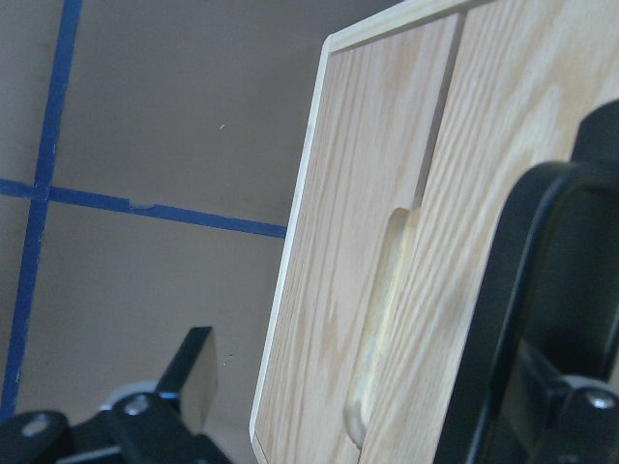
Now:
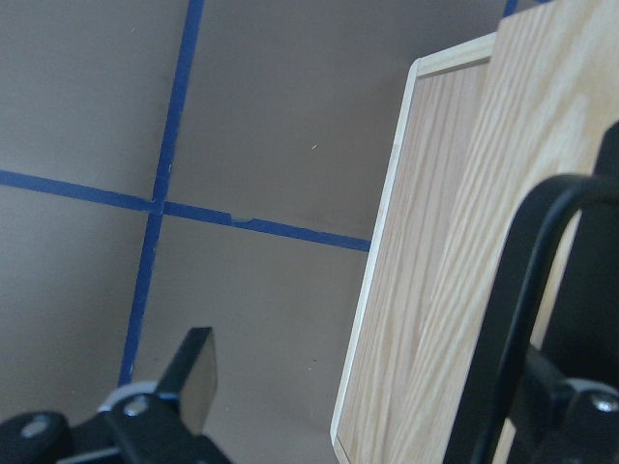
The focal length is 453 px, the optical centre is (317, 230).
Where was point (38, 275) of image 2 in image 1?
out of view
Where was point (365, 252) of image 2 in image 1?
[280, 239]
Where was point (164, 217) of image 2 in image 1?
[50, 203]
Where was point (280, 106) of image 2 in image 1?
[181, 82]
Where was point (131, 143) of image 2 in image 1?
[5, 119]
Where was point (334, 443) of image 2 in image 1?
[252, 440]
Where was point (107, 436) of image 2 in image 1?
on the gripper
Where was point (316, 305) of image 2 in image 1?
[230, 297]
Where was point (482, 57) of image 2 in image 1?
[387, 30]
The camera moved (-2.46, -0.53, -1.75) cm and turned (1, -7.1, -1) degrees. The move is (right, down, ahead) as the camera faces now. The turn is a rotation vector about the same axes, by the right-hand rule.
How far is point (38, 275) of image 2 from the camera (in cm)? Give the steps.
Same point in image 1: out of view, so can't triangulate
Depth ≈ 32.2 cm
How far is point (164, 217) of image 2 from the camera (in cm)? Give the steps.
Same point in image 1: (50, 203)
Lens distortion: small
With the camera's turn undone = (50, 203) rotated by (-1, 7.1, 1) degrees = (121, 208)
Disparity in x = 121 - 164 = -43 px
Pixels from centre = 121 - 317 = -196 px
Depth = (focal length · move right - pixels from centre · move ahead) / disparity = (453 · (-2.46) - (-196) · (-1.75)) / (-43) = (-1114.38 - 343) / (-43) = -1457.38 / (-43) = 33.9 cm
